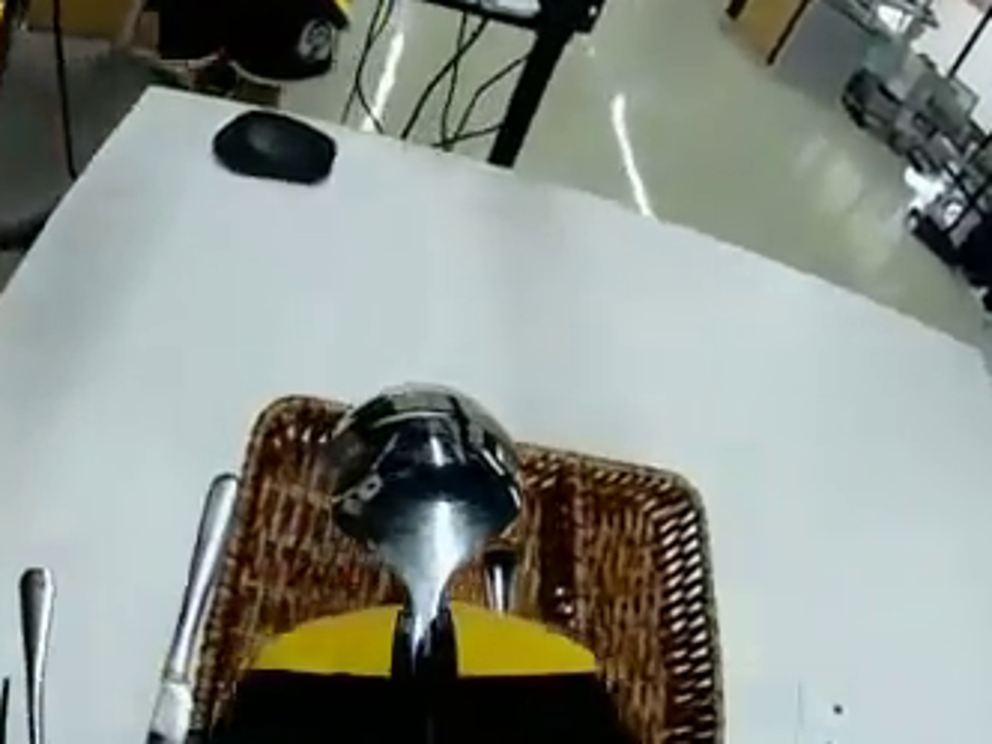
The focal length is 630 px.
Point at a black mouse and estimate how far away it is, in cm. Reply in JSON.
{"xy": [264, 144], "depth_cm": 47.4}
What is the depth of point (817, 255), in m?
2.508
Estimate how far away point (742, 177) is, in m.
2.742
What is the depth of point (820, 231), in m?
2.662
